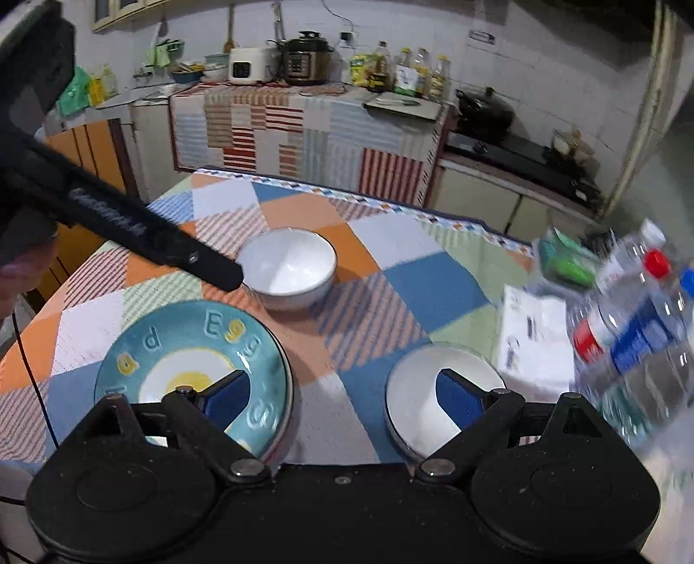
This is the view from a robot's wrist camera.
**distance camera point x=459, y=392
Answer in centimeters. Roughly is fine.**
It's about 11cm away.

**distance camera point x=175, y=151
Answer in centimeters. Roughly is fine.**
It's about 148cm away.

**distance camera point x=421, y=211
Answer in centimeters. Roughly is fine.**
It's about 57cm away.

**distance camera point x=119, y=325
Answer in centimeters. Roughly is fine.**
It's about 36cm away.

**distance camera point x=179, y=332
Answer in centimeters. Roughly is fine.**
It's about 32cm away.

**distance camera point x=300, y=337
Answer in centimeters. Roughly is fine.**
It's about 37cm away.

